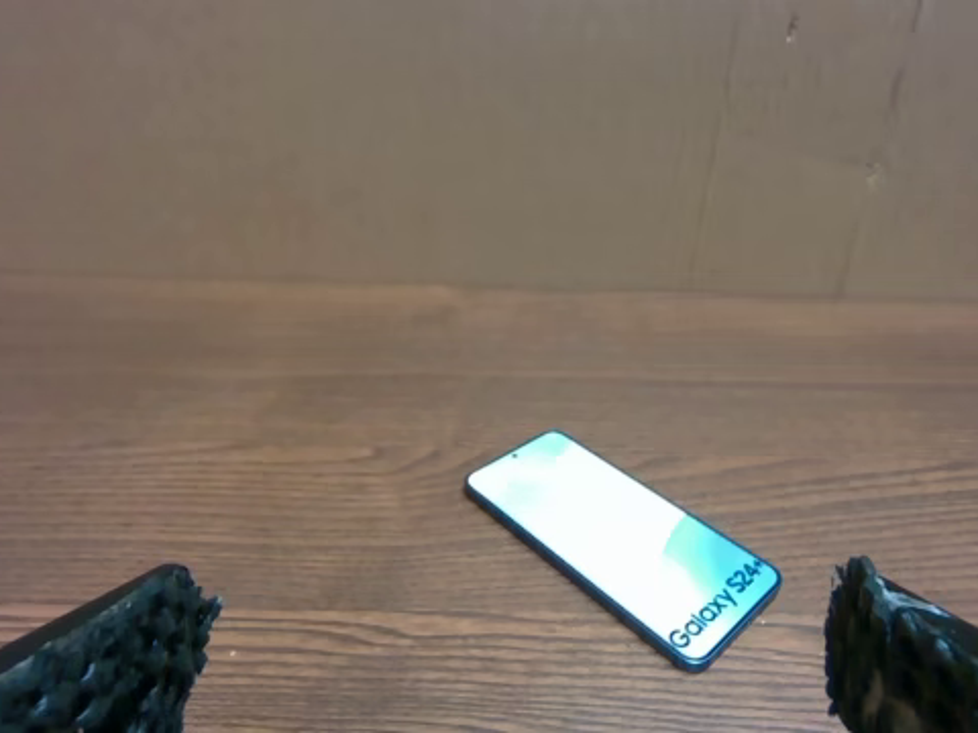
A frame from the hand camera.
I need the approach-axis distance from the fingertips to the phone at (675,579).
That'd be 16.4 cm.
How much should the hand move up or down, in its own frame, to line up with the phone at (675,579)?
Shift 15.4 cm down.
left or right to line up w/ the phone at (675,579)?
Right, I think.
